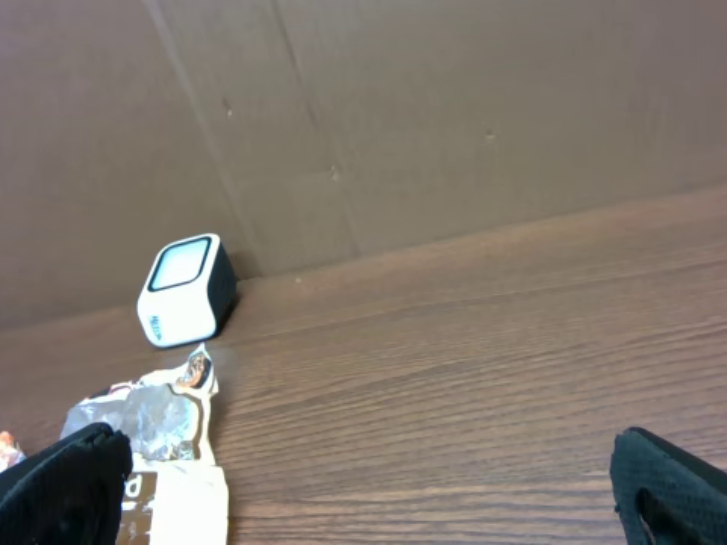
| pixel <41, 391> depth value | 58.4 centimetres |
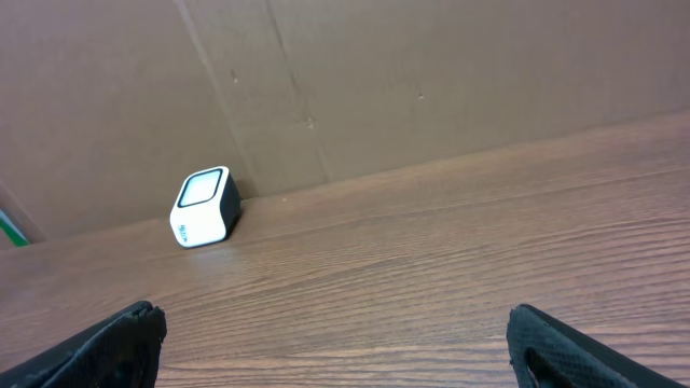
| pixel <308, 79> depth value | 57.5 centimetres |
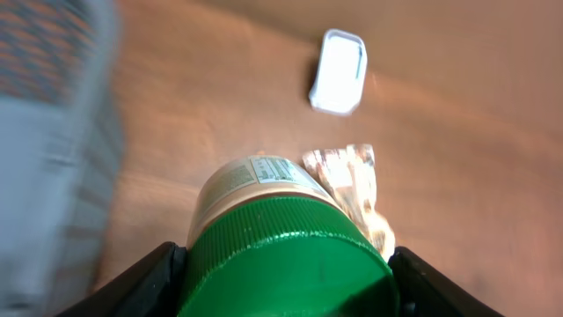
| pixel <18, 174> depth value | 39.7 centimetres |
